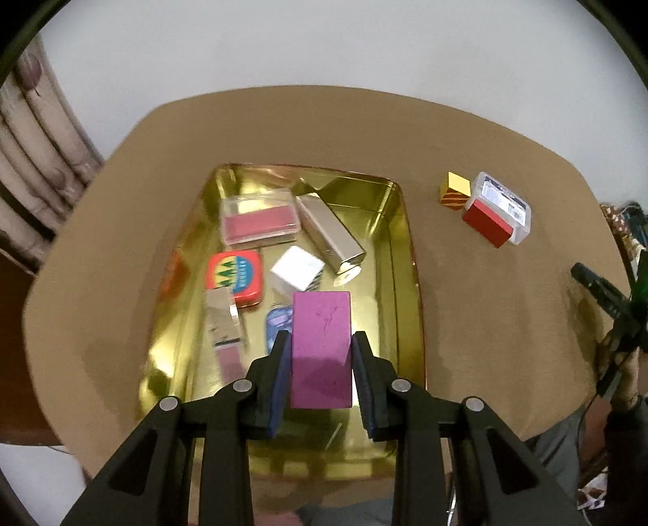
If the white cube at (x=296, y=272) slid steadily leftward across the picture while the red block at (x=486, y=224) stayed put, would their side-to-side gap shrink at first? no
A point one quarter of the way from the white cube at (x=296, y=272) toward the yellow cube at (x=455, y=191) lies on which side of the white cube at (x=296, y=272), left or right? right
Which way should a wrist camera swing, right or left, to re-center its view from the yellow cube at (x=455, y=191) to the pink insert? left
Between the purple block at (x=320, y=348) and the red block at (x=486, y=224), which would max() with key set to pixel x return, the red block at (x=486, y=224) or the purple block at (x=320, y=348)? the red block
